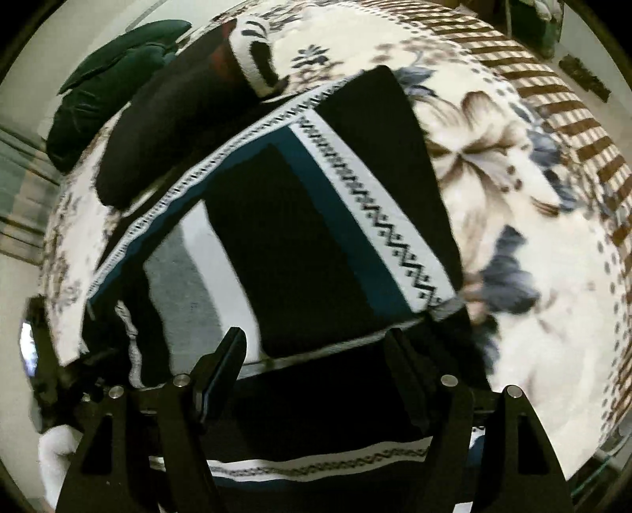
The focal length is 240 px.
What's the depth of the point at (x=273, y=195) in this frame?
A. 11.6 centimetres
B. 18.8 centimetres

B.

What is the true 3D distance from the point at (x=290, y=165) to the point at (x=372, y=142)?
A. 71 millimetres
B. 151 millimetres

A.

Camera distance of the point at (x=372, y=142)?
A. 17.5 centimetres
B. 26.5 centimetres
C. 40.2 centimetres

A.

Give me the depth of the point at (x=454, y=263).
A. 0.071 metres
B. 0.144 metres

B.

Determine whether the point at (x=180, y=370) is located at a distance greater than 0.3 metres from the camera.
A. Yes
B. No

B.

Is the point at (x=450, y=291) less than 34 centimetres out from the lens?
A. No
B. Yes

B.

